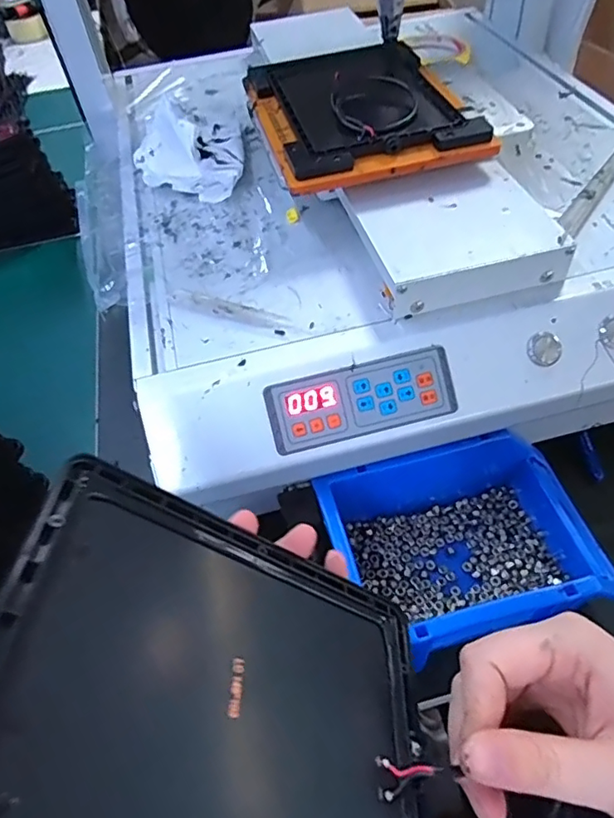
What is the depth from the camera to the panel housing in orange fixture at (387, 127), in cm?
42.7
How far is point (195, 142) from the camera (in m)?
0.45
